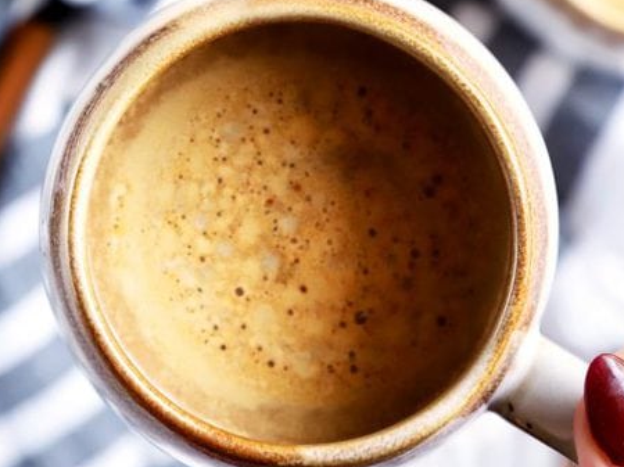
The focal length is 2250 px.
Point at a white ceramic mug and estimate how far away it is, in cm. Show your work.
Pixel: (520, 161)
Opposite edges: (88, 86), (578, 385)
Apparent size = √((578 − 88)² + (385 − 86)²) = 574 px
Actual size ≈ 11.0 cm
Distance from the camera = focal length × actual size ÷ apparent size = 2250 × 11.0 ÷ 574 = 43.1 cm
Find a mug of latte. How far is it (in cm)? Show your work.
Pixel: (308, 233)
Opposite edges: (75, 104), (578, 387)
Apparent size = √((578 − 75)² + (387 − 104)²) = 577 px
Actual size ≈ 11.5 cm
Distance from the camera = focal length × actual size ÷ apparent size = 2250 × 11.5 ÷ 577 = 44.8 cm
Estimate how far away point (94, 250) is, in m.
0.438
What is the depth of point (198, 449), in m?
0.424
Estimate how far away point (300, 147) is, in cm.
45.7
